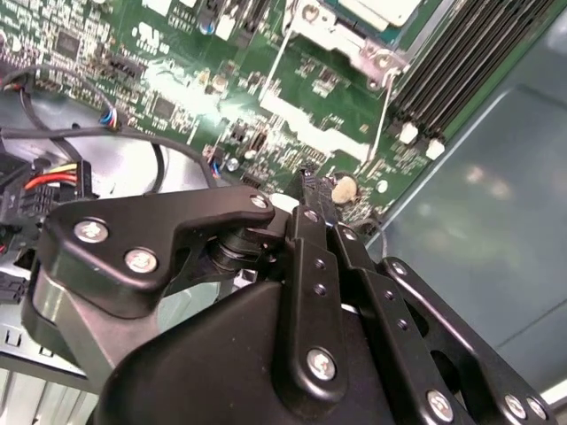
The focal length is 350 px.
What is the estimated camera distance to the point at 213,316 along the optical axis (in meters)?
0.071

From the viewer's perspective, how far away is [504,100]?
0.194 meters

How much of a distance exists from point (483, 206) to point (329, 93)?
0.103 m

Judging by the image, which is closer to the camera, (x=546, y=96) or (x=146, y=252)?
(x=146, y=252)

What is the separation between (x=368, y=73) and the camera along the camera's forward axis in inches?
7.28

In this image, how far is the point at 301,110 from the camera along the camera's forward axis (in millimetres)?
208

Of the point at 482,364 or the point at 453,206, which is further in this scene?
the point at 453,206

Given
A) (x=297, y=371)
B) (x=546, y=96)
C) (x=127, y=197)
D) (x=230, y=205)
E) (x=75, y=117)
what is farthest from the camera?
(x=75, y=117)

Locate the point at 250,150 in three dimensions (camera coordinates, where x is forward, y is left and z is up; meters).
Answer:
(0.210, 0.019, 0.036)

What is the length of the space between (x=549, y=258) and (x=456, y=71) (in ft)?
0.372

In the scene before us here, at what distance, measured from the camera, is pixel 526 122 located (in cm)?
17.4

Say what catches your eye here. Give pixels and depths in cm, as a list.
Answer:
- metal cpu cover (337, 34): 18.0 cm

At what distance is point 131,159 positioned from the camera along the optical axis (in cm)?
24.1

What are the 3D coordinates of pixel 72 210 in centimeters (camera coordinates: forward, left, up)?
(7.2, 4.3, 0.0)

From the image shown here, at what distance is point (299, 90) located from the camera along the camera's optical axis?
20.3 cm

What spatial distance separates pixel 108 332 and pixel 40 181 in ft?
0.479

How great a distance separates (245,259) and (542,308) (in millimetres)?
113

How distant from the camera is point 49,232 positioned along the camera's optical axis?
66 mm
